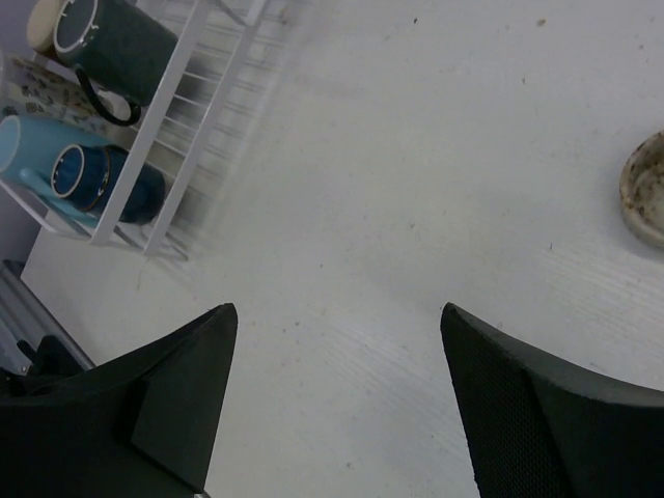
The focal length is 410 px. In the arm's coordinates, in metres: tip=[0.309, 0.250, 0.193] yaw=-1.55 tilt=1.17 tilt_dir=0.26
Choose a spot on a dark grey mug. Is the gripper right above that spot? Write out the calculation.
Dark grey mug: at (116, 47)
Where the gripper would land: (454, 327)
Gap right in the image ≈ -0.273 m
Gap up in the image ≈ 0.265 m
Image right, in the arm's axes = (cos(yaw), sin(yaw)) = (cos(-1.55), sin(-1.55)) = (0.021, -1.000)
Image up, in the arm's axes = (-sin(yaw), cos(yaw)) = (1.000, 0.021)
Move = gap right × image right + gap up × image up = -0.273 × (0.021, -1.000) + 0.265 × (1.000, 0.021) = (0.259, 0.279) m
New position = tip + move = (0.309, 0.250) + (0.259, 0.279) = (0.568, 0.529) m
Distance to move = √(0.259² + 0.279²) = 0.381 m
Lined up (within 0.02 m)? 0.381 ≥ 0.02, so no
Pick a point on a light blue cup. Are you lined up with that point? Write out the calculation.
Light blue cup: at (33, 140)
Where the gripper would land: (454, 327)
Gap right in the image ≈ -0.336 m
Gap up in the image ≈ 0.170 m
Image right, in the arm's axes = (cos(yaw), sin(yaw)) = (cos(-1.55), sin(-1.55)) = (0.021, -1.000)
Image up, in the arm's axes = (-sin(yaw), cos(yaw)) = (1.000, 0.021)
Move = gap right × image right + gap up × image up = -0.336 × (0.021, -1.000) + 0.170 × (1.000, 0.021) = (0.163, 0.340) m
New position = tip + move = (0.309, 0.250) + (0.163, 0.340) = (0.472, 0.590) m
Distance to move = √(0.163² + 0.340²) = 0.377 m
Lined up (within 0.02 m)? 0.377 ≥ 0.02, so no
